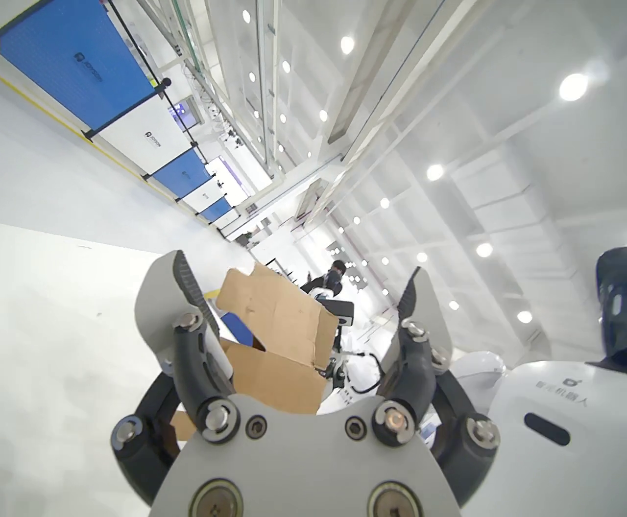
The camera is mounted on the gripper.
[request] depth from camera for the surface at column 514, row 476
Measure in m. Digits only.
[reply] 0.30
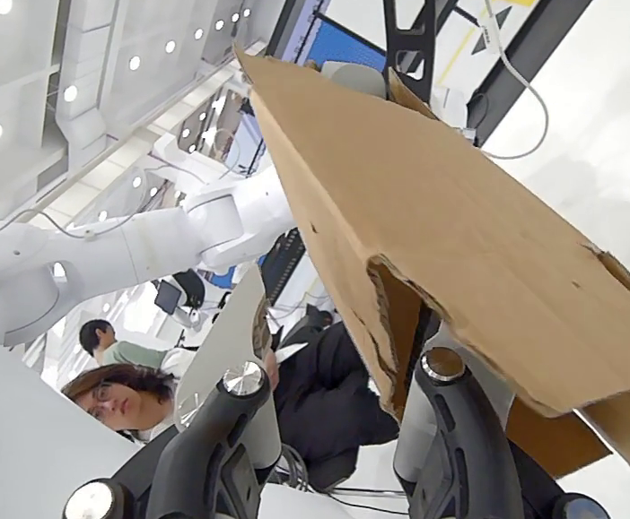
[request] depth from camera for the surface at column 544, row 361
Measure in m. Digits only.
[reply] 0.07
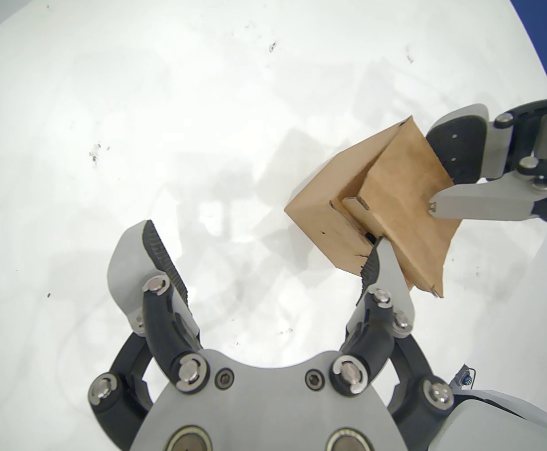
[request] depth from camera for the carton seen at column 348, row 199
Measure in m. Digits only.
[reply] 0.12
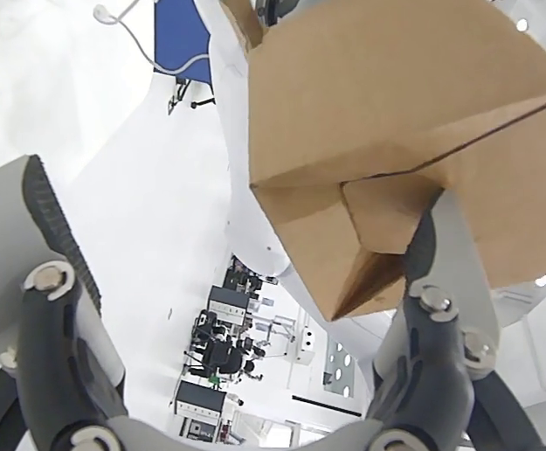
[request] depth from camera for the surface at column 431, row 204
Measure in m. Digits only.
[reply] 0.12
